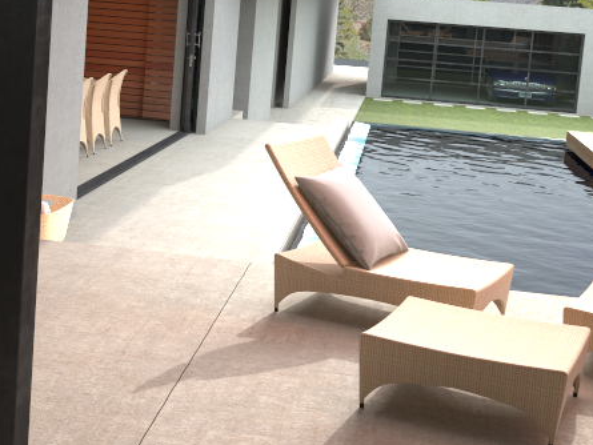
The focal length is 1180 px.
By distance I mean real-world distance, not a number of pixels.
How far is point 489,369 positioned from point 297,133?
11817 millimetres

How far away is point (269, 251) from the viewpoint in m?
8.64

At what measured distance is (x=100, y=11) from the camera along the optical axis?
19513mm

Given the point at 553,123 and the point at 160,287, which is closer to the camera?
the point at 160,287

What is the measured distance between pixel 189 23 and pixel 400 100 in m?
17.3

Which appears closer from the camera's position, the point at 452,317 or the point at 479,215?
the point at 452,317

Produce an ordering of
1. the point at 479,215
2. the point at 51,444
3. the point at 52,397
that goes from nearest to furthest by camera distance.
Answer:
1. the point at 51,444
2. the point at 52,397
3. the point at 479,215

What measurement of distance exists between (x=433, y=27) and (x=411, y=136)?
50.3 feet

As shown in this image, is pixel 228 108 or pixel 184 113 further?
pixel 228 108

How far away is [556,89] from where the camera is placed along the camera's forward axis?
31.6 m

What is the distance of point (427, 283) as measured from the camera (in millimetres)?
5539

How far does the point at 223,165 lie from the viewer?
41.3 feet

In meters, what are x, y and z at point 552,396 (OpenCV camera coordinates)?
(0.91, 0.62, 4.36)

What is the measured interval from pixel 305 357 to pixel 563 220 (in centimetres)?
639

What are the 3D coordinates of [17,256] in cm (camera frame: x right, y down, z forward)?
(-67, 8, 282)

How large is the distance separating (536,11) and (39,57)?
2969 centimetres

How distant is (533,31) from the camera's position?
31.4 meters

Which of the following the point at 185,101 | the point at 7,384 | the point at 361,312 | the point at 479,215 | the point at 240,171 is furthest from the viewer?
the point at 185,101

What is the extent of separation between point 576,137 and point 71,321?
1187 cm

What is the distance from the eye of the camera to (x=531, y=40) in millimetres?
31473

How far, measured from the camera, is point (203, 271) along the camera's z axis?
6583 mm

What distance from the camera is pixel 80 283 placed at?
6085 mm

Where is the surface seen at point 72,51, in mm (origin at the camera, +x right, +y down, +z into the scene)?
(-1671, -1277, 8639)
